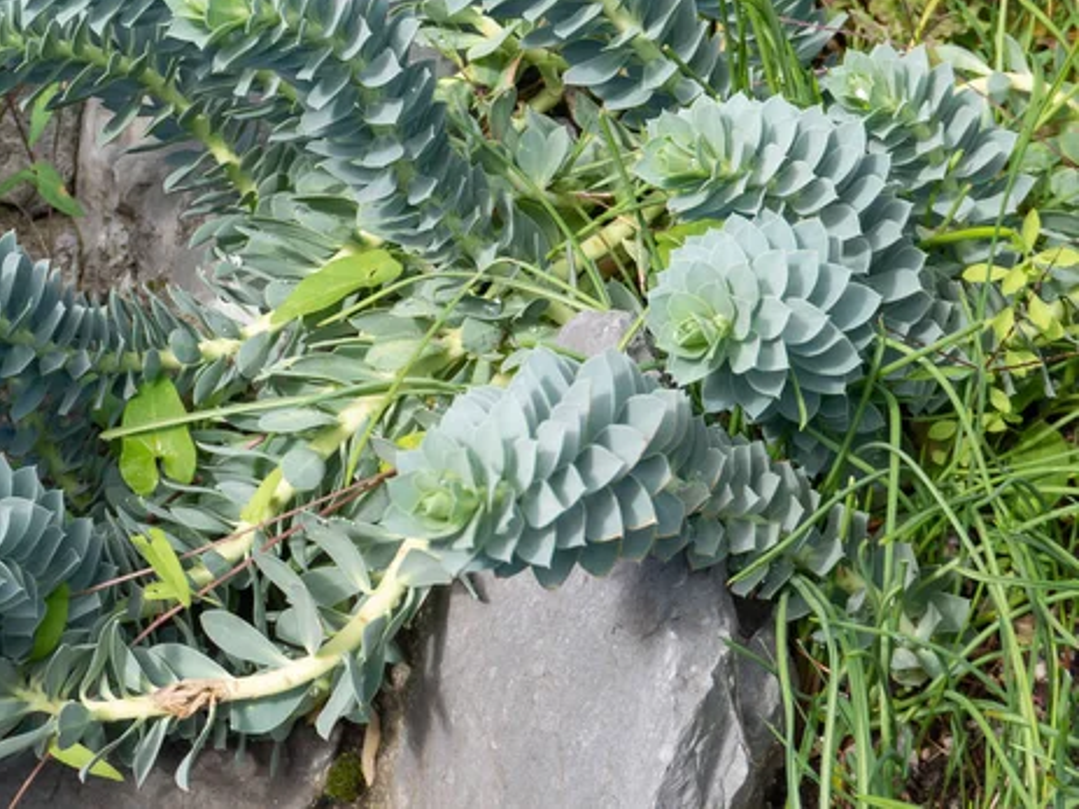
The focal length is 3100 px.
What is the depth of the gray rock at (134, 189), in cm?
100.8
